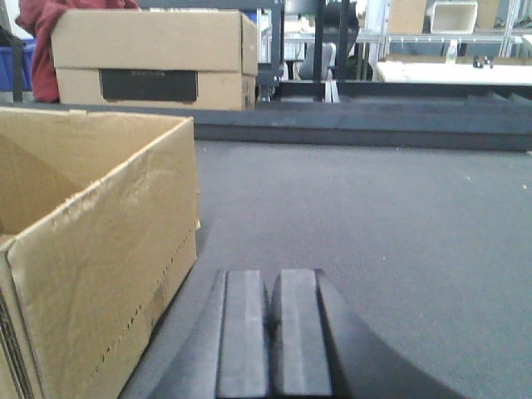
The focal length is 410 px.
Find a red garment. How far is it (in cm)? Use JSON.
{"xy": [39, 14], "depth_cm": 95.2}
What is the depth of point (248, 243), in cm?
57.9
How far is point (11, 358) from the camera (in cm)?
22.8
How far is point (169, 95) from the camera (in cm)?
96.4
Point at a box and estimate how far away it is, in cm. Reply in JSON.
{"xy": [143, 58], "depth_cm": 92.8}
